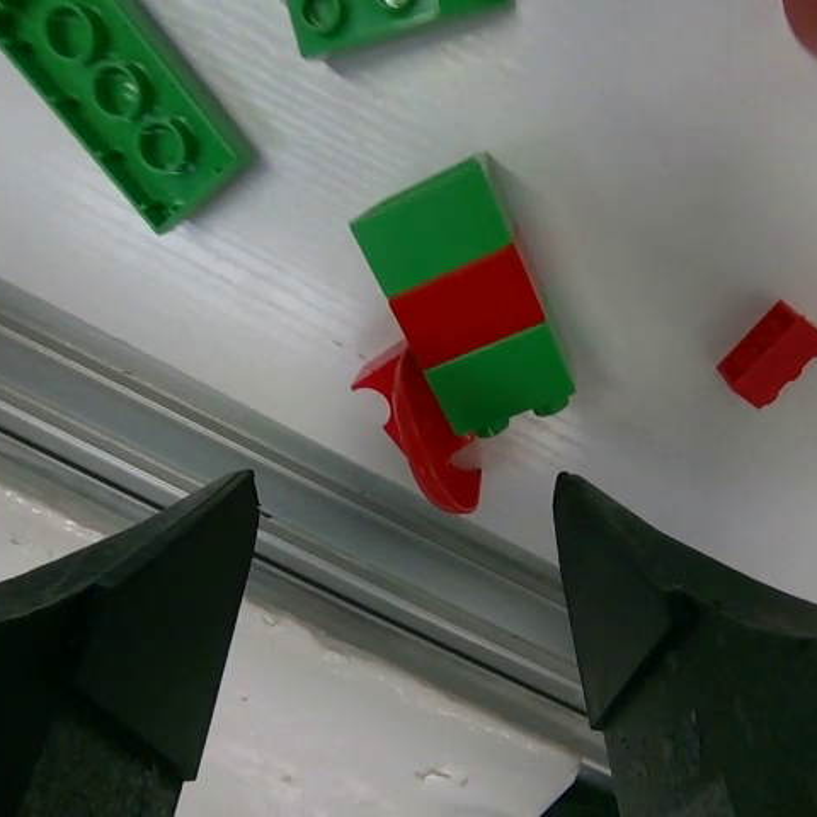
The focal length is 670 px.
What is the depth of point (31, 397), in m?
0.224
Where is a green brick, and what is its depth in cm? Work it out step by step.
Position in the image: (445, 222)
Opposite edges: (368, 262), (499, 196)
Apparent size = √((499 - 368)² + (262 - 196)²) = 147 px
Actual size ≈ 3.2 cm
Depth = focal length × actual size / apparent size = 670 × 3.2 / 147 = 14.6 cm
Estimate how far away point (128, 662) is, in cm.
8.8
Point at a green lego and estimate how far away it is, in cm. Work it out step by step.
Position in the image: (97, 58)
Opposite edges: (69, 127), (168, 43)
Apparent size = √((168 - 69)² + (127 - 43)²) = 130 px
Actual size ≈ 3.3 cm
Depth = focal length × actual size / apparent size = 670 × 3.3 / 130 = 17.0 cm
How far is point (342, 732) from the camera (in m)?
0.254
